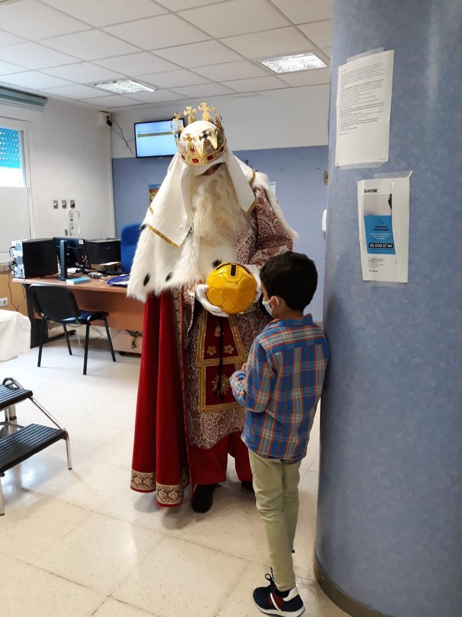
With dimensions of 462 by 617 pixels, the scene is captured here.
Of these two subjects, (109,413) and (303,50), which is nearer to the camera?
(109,413)

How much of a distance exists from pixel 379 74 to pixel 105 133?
6.20 m

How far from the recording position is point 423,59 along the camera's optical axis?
1.16 meters

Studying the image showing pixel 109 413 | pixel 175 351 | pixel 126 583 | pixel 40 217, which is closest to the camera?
pixel 126 583

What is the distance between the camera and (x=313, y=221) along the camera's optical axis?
567cm

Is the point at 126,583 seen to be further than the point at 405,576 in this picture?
Yes

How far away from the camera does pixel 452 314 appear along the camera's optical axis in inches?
48.7

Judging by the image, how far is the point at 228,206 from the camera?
197cm

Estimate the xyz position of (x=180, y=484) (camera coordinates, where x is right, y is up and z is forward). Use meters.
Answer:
(-0.22, -0.75, 2.09)

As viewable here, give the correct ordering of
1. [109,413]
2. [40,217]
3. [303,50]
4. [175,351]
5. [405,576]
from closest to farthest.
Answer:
[405,576]
[175,351]
[109,413]
[303,50]
[40,217]

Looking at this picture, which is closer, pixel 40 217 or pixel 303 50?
pixel 303 50

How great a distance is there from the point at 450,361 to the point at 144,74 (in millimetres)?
4484

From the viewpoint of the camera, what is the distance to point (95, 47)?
3961mm

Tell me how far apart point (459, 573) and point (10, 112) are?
574cm

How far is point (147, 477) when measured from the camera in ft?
6.98

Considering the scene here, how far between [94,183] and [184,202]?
199 inches

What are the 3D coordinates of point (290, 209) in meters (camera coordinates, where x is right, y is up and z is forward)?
(0.70, 1.17, 5.75)

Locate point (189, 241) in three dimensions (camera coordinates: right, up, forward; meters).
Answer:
(-0.17, 0.28, 2.02)

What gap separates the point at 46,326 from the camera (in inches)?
196

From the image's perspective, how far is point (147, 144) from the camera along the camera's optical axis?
21.0 ft

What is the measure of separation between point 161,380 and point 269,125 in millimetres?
4491

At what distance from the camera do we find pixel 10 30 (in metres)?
3.56

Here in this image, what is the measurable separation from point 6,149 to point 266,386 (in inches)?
205
